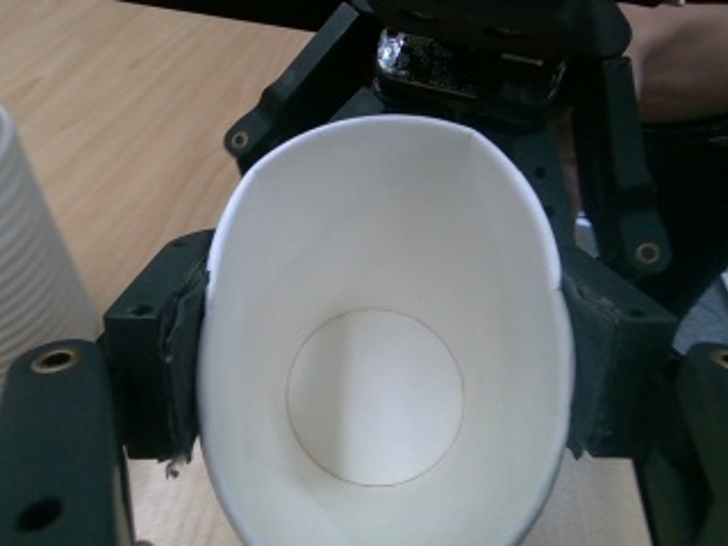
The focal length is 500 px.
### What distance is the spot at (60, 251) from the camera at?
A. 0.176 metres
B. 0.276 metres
A.

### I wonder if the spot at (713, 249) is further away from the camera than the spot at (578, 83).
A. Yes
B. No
A.

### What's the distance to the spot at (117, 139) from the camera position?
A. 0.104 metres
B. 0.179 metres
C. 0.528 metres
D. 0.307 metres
D.

